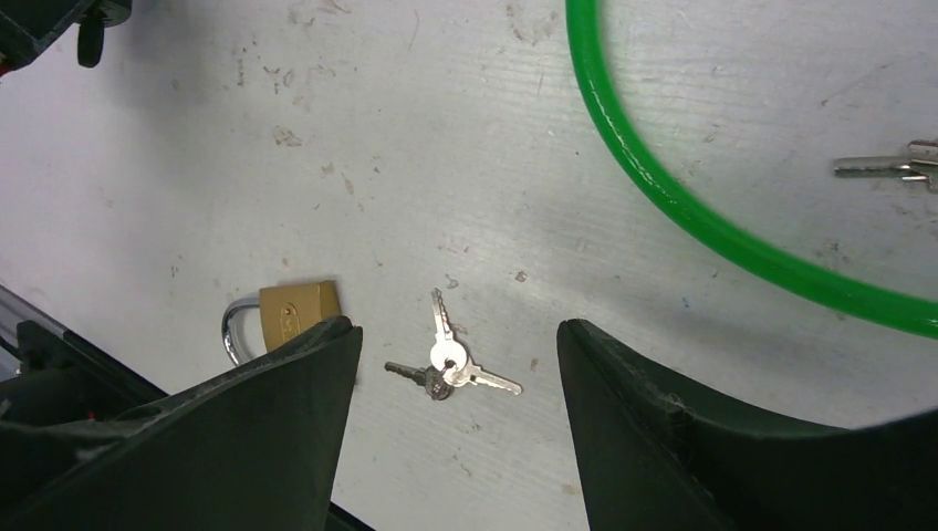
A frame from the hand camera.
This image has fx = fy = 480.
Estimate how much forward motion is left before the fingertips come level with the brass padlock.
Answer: The brass padlock lies ahead of the gripper tips, along the gripper axis, by 3.1in.
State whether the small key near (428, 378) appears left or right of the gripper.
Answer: Measured against the claw, the small key near (428, 378) lies left.
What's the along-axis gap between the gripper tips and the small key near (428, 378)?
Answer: Moving straight along its axis, the tool tip reaches the level of the small key near (428, 378) after 1.5in.
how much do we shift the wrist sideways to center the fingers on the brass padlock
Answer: Lining my fingers up with the brass padlock takes a sideways move of 3.8in left.
